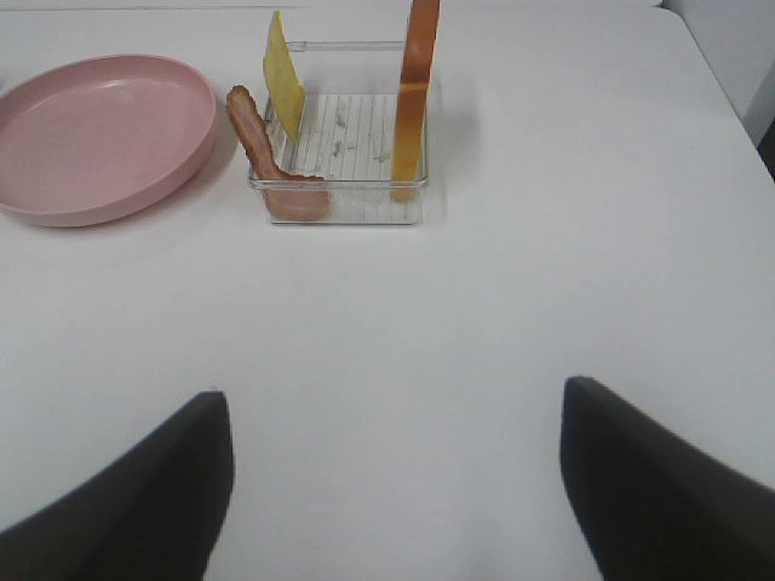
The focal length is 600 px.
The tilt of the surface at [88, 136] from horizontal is 1 deg.
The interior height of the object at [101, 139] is 0.023 metres.
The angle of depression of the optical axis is 53 deg.
